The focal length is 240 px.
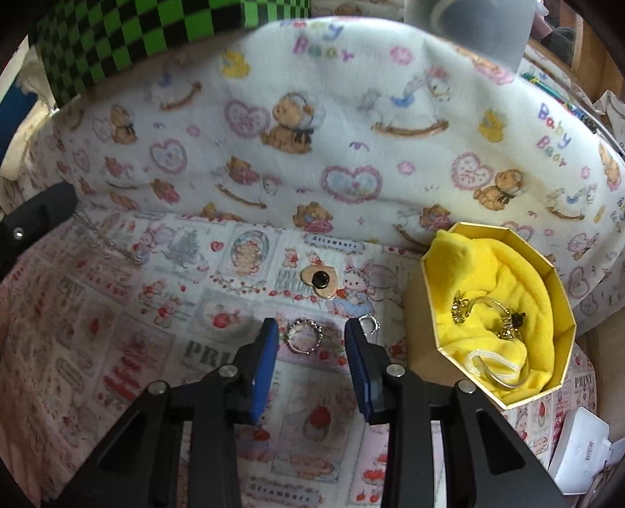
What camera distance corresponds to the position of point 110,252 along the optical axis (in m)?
0.164

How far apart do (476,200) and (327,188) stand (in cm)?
9.7

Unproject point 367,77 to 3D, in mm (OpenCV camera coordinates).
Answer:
(25, -81, 88)

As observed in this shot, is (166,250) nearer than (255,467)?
No

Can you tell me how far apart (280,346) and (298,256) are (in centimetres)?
6.3

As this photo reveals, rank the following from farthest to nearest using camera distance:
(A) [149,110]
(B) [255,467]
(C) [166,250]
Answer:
(C) [166,250] > (A) [149,110] > (B) [255,467]

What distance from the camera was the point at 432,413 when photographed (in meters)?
0.061

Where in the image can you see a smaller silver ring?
(369, 324)

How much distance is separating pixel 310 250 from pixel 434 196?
0.091 metres

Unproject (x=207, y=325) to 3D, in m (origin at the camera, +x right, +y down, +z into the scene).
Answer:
(-0.065, 0.044, 0.136)

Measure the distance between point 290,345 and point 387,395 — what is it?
2.87 inches

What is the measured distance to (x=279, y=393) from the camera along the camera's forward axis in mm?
113

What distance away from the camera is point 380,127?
0.354 feet

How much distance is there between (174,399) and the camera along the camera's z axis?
0.199 feet

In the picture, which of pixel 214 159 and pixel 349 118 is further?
pixel 214 159

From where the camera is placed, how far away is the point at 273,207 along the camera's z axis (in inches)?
6.69

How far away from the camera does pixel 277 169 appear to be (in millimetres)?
142

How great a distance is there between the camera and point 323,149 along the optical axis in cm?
12.5
